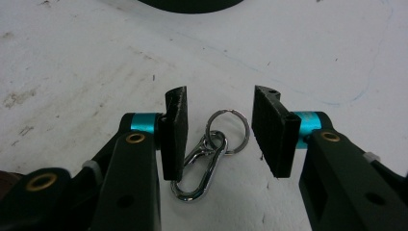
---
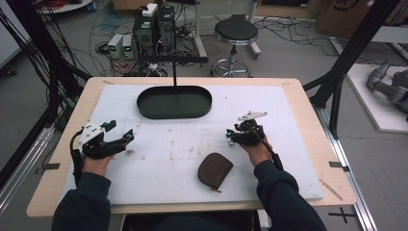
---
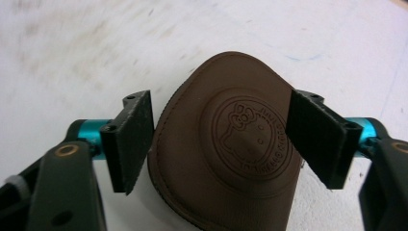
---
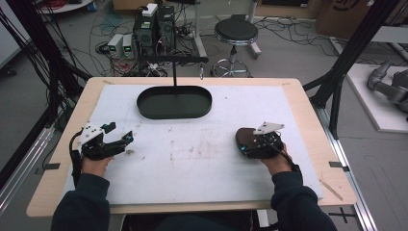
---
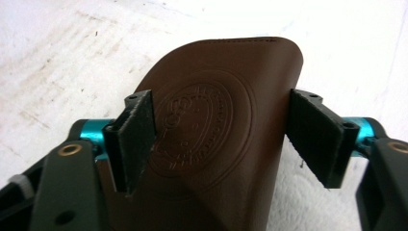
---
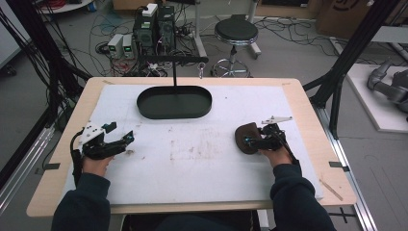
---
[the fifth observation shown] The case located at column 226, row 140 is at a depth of 9 centimetres.
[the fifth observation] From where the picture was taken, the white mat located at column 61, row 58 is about 17 centimetres away.
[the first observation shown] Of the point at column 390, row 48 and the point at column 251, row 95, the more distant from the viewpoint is the point at column 390, row 48.
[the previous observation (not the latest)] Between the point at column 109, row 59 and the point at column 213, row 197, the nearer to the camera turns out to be the point at column 213, row 197.
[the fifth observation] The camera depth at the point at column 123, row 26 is 18 centimetres.
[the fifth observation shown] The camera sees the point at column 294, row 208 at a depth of 11 centimetres.
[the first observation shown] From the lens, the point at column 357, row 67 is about 18 centimetres away.
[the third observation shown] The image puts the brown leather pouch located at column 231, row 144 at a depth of 12 centimetres.
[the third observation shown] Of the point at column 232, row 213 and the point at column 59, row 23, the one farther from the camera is the point at column 59, row 23.
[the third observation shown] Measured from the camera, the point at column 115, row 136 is 7 centimetres away.
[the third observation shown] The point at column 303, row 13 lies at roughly 23 centimetres from the camera.
